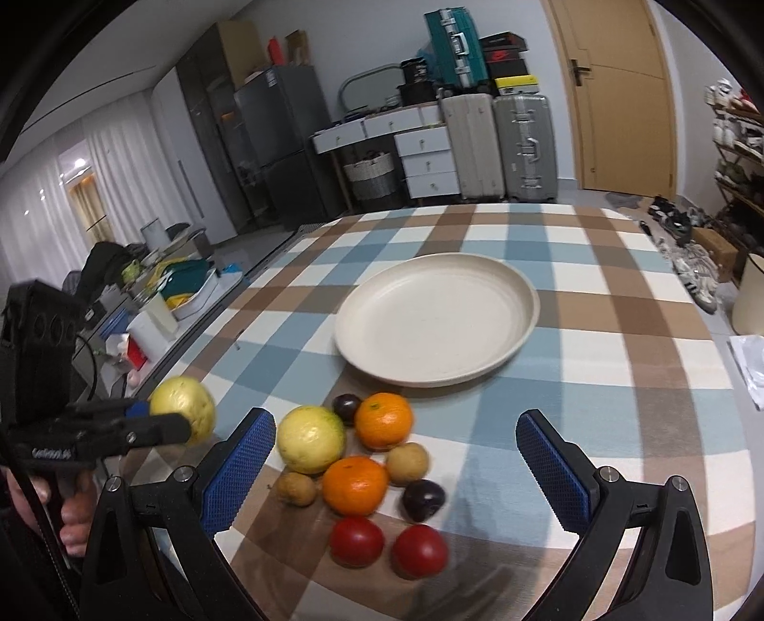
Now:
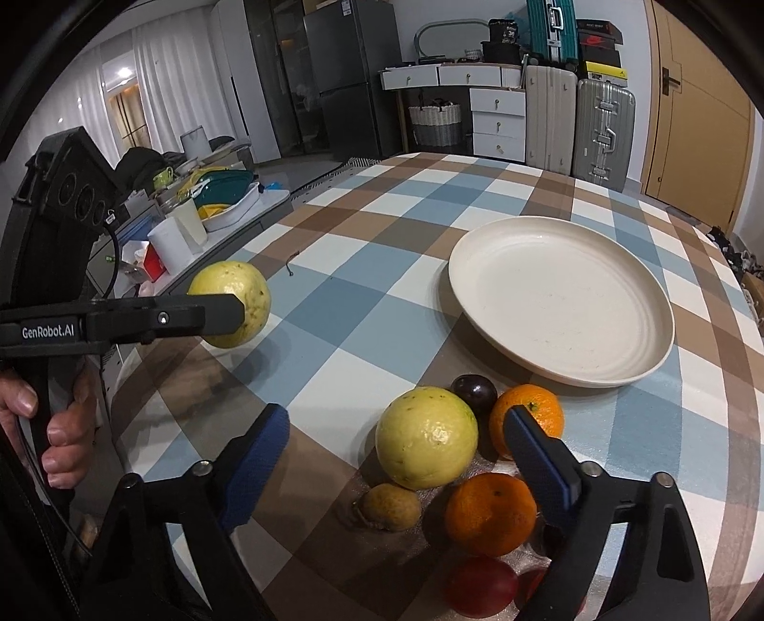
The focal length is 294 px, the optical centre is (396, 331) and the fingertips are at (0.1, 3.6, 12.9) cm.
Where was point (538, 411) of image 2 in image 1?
[379, 408]
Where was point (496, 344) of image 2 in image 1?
[368, 373]
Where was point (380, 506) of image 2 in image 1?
[282, 485]
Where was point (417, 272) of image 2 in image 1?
[324, 329]
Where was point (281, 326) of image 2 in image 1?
[232, 388]
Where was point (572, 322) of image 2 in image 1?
[440, 338]
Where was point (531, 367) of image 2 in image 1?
[398, 382]
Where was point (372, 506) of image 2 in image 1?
[277, 487]
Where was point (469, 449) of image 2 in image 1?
[330, 441]
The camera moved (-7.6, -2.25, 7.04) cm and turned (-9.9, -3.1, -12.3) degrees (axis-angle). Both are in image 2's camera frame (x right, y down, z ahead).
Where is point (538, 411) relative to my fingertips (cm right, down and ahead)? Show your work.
In image 1: (379, 408)
Lens distortion: too large to triangulate
Depth ≈ 12.7 cm
Right of the camera ≈ 6.9 cm
Down from the camera ≈ 3.8 cm
Offset = (right, down, depth) - fingertips = (6.9, 3.8, 12.7) - (0.1, 3.6, 12.9) = (6.8, 0.2, -0.2) cm
If I closed now, would that point be between the fingertips? no
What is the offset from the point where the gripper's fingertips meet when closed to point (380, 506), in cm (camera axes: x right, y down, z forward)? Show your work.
In image 1: (282, 485)
Lens distortion: large, but it has little effect on this depth
Corrected for the turn = (282, 485) rotated by (9.9, 3.1, 12.3) degrees = (284, 400)
Shift in y = 400 - 506 = -106 px
Pixels from centre = 400 - 331 = 69 px
Depth = (focal length * move down - pixels from centre * move ahead) / shift = (294 * (-2.25) - 69 * 7.04) / (-106) = (-661.5 - 485.76) / (-106) = -1147.26 / (-106) = 10.8 cm
Right of the camera ≈ -0.6 cm
Down from the camera ≈ 7.4 cm
Offset = (right, down, depth) - fingertips = (-0.6, 7.4, 10.8) - (0.1, 3.6, 12.9) = (-0.7, 3.8, -2.1) cm
If I closed now, would that point be between the fingertips? no
